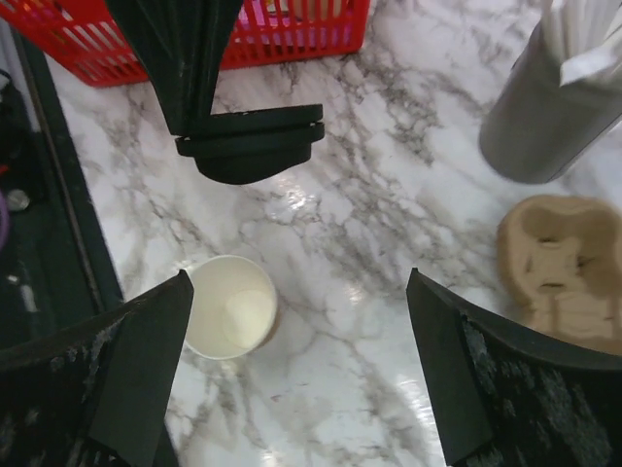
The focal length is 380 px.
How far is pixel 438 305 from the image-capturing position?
114 mm

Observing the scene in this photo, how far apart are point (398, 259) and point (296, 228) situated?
11.8 centimetres

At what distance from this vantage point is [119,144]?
495mm

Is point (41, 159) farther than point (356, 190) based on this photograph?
Yes

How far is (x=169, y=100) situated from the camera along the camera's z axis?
0.196 metres

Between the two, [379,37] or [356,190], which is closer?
[356,190]

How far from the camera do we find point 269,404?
37.4cm

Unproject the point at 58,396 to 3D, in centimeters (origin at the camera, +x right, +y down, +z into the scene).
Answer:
(-4.9, 3.1, 7.3)

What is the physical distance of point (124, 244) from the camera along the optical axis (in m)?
0.446

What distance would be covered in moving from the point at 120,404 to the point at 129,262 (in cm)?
38.0

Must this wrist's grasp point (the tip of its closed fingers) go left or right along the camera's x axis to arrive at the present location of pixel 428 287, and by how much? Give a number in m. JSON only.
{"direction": "right", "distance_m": 0.044}

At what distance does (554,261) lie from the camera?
0.367 meters

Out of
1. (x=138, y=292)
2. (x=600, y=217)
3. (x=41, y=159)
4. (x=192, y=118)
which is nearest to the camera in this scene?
(x=192, y=118)

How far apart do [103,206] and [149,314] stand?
0.415 meters

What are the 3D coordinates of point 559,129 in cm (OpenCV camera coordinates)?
(21.8, -9.4, 33.5)

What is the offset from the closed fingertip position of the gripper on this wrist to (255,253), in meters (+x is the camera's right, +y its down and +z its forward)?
(-0.059, 0.000, 0.279)

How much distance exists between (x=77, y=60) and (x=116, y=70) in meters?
0.043

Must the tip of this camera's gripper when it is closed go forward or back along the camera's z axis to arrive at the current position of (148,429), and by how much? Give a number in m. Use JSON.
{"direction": "back", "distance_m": 0.038}

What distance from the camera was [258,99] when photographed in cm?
49.7

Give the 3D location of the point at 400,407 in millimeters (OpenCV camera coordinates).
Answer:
(83, 164, 363)

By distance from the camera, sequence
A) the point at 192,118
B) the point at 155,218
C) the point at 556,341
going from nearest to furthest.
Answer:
the point at 556,341 → the point at 192,118 → the point at 155,218

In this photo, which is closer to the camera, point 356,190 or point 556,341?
point 556,341

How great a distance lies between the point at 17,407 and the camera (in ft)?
0.207

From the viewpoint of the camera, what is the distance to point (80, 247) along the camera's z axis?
0.451 m

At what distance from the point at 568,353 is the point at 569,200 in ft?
1.086

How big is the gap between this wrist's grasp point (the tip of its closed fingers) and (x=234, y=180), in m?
0.084

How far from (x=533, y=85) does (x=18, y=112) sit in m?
0.625
